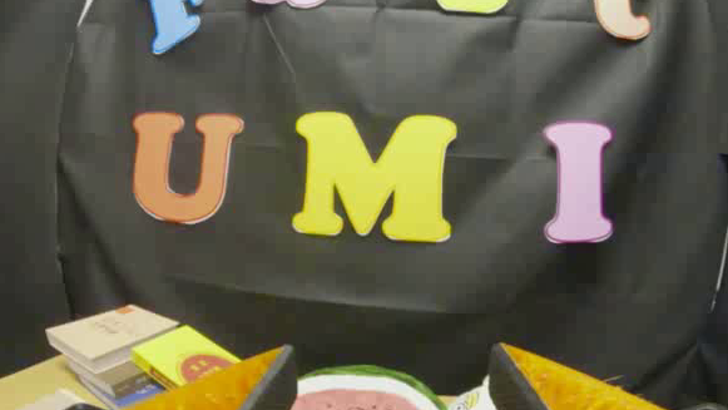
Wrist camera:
(1) Camera-to-watermelon-slice toy at (361, 404) range?
(a) 73.7 inches
(b) 33.8 inches
(c) 49.9 inches
(d) 22.9 inches
Solution: (d)
(2) Camera-to-spot at (198, 362) range?
(a) 26.6 inches
(b) 54.4 inches
Solution: (a)
(3) Camera-to-spot at (104, 18) range?
(a) 36.4 inches
(b) 59.2 inches
Solution: (a)
(4) Camera-to-spot at (594, 351) range?
(a) 31.5 inches
(b) 17.0 inches
(c) 5.0 inches
(d) 9.2 inches
Solution: (a)
(5) Camera-to-spot at (668, 82) range?
(a) 54.9 inches
(b) 28.4 inches
Solution: (b)
(6) Camera-to-spot at (399, 144) range?
(a) 68.2 inches
(b) 34.0 inches
(c) 16.9 inches
Solution: (b)
(7) Can you tell how far the spot at (374, 126) is from the camera?
(a) 139.2 inches
(b) 69.0 inches
(c) 34.2 inches
(d) 17.0 inches
Solution: (c)
